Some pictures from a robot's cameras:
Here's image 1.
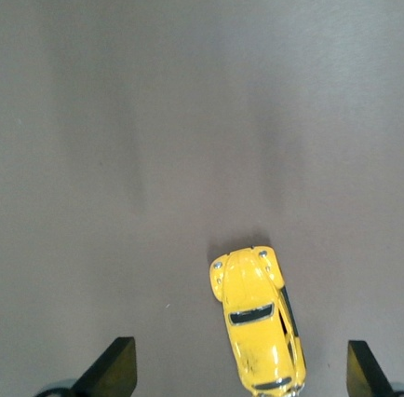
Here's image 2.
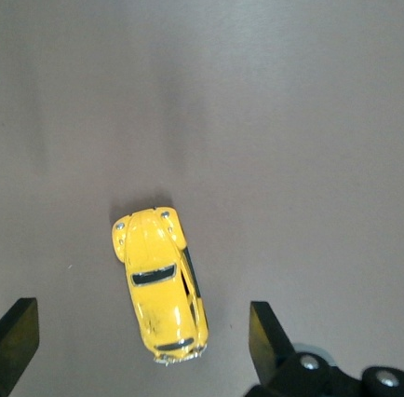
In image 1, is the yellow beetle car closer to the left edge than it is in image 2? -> no
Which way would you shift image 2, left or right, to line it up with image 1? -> right
